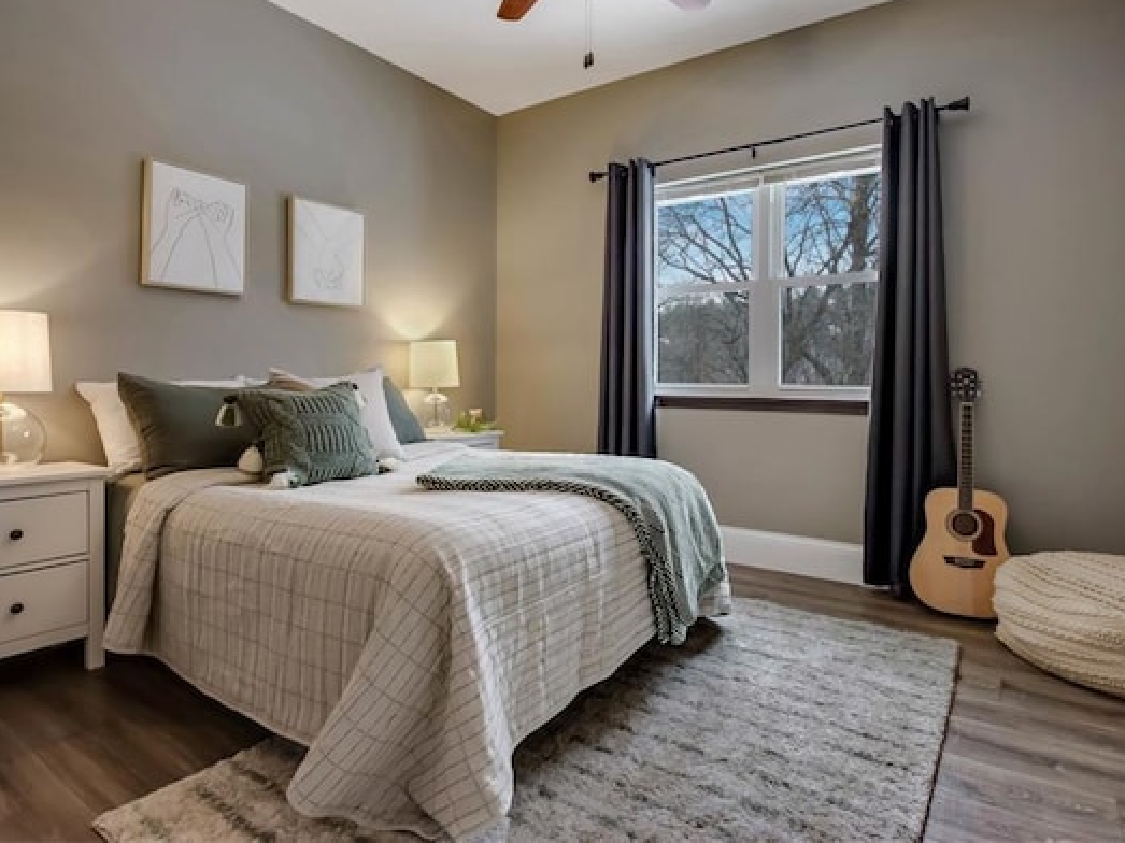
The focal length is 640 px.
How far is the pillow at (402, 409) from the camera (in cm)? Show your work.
Edges: (384, 377), (415, 443)
Actual size ≈ 35.6 cm
Size in pixels = √((415 - 384)² + (443 - 377)²) = 73 px
Depth = focal length × actual size / size in pixels = 640 × 35.6 / 73 = 312.1 cm
